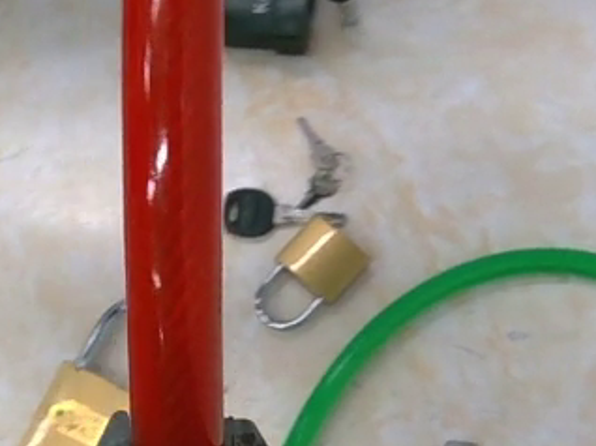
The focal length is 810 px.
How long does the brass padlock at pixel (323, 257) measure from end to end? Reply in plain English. The span of the brass padlock at pixel (323, 257) along its longest direction is 6.0 cm.
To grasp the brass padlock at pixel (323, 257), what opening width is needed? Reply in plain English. From the image, the width of the brass padlock at pixel (323, 257) is estimated at 3.5 cm.
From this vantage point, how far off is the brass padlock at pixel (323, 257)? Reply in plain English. As far as I can tell, the brass padlock at pixel (323, 257) is 39.9 cm from the camera.
